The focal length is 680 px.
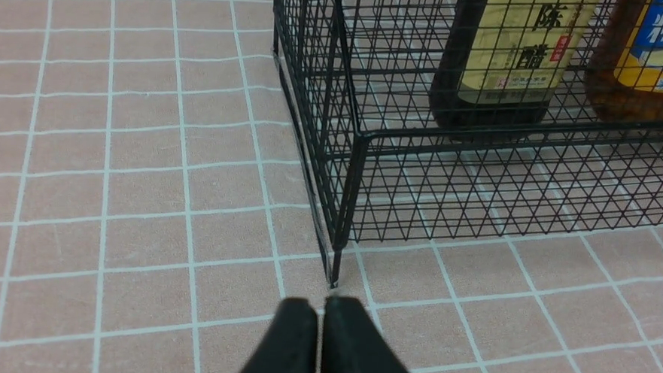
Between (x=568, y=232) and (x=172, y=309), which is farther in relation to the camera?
(x=568, y=232)

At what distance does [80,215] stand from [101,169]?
3.9 centimetres

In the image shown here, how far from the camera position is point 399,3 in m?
0.596

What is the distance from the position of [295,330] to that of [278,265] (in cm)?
28.7

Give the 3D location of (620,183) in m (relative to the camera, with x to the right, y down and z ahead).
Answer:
(0.192, -0.002, 0.462)

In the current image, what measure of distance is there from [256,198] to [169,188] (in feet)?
0.178

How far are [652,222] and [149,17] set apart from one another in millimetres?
398

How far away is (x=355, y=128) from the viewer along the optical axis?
0.292 m

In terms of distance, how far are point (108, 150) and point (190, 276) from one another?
0.117 meters

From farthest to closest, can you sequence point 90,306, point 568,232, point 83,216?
point 568,232 → point 83,216 → point 90,306

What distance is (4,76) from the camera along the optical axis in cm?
47.3

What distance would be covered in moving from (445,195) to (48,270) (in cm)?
24.1

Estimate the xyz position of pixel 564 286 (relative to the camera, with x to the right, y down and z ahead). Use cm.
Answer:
(13.3, 5.7, 39.5)

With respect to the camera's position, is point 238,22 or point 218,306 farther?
point 238,22

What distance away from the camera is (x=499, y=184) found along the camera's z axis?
445mm

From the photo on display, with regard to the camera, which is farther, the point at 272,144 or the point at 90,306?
the point at 272,144

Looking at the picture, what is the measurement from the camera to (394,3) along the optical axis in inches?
23.46

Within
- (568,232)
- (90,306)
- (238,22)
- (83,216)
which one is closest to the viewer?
(90,306)

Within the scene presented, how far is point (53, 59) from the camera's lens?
0.492 metres

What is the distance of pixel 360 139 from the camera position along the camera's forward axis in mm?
291

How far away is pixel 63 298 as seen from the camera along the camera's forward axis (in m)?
0.353

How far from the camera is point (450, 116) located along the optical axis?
0.413 meters

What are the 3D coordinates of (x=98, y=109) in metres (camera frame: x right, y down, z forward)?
(-0.160, -0.053, 0.460)
